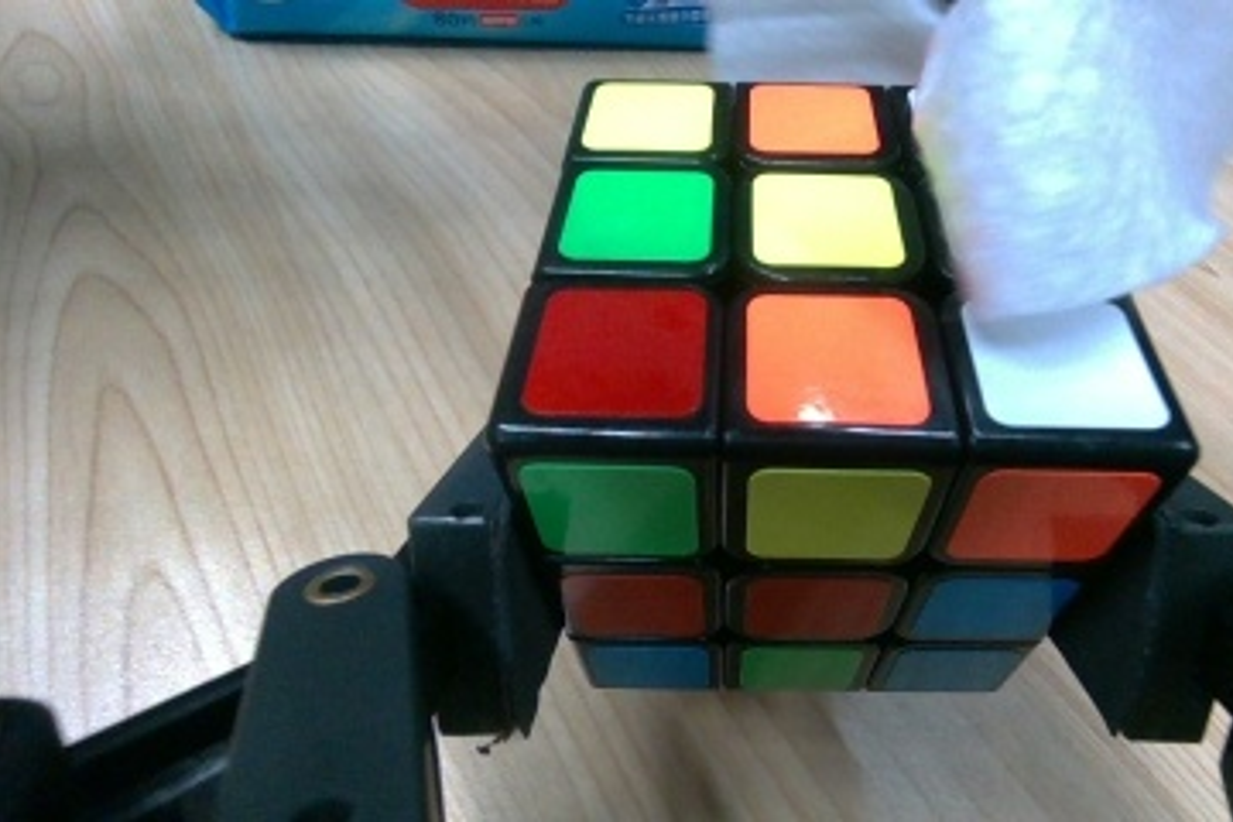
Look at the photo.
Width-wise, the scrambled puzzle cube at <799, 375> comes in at 6.0cm.
